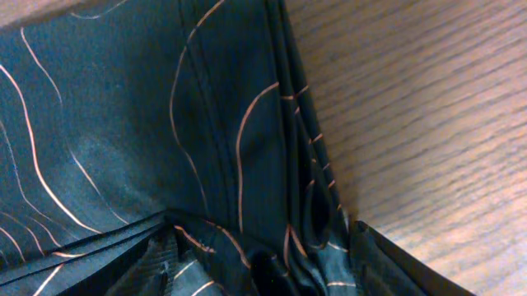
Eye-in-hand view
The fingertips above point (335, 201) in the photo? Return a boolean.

False

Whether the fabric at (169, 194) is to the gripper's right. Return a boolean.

False

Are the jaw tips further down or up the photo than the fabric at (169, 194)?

Down

